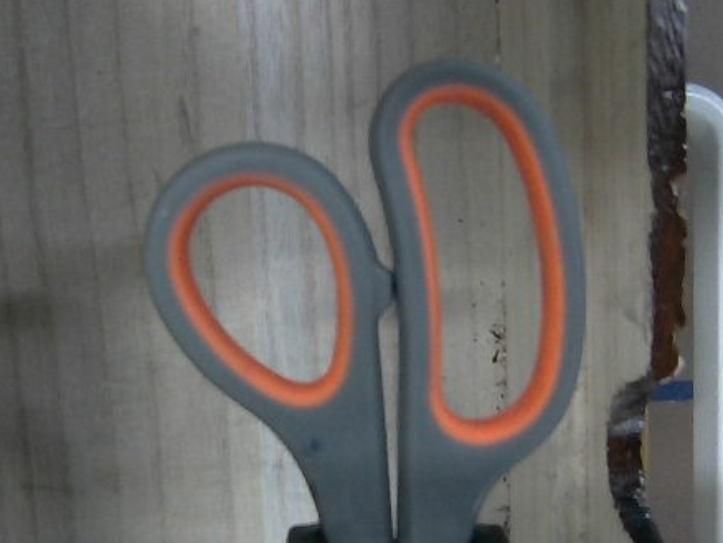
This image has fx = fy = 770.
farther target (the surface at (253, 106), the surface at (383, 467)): The surface at (253, 106)
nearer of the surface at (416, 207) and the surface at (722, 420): The surface at (416, 207)
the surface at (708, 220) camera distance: 204 millimetres
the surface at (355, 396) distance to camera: 139 millimetres
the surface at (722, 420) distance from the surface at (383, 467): 114 millimetres
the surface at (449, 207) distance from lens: 232 millimetres
